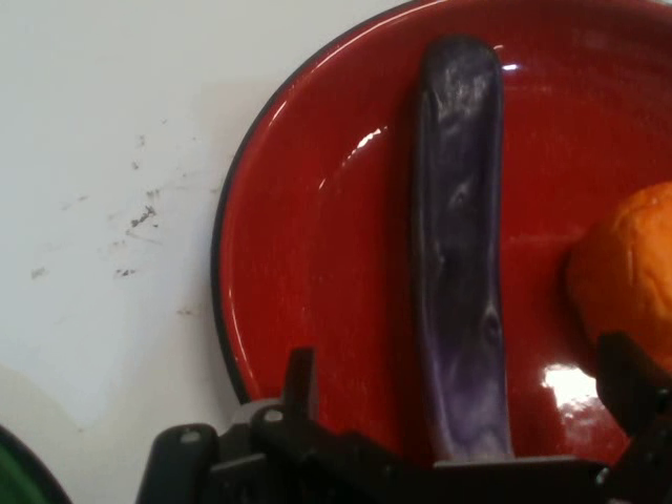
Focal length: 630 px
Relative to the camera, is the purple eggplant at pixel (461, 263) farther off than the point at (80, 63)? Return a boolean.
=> False
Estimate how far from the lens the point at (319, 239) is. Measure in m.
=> 0.257 meters.
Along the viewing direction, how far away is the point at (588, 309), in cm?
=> 22.6 centimeters.
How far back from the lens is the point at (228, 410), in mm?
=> 235 millimeters.
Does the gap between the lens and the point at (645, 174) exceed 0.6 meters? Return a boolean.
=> False
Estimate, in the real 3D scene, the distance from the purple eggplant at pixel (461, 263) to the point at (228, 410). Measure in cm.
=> 10.1 centimeters.
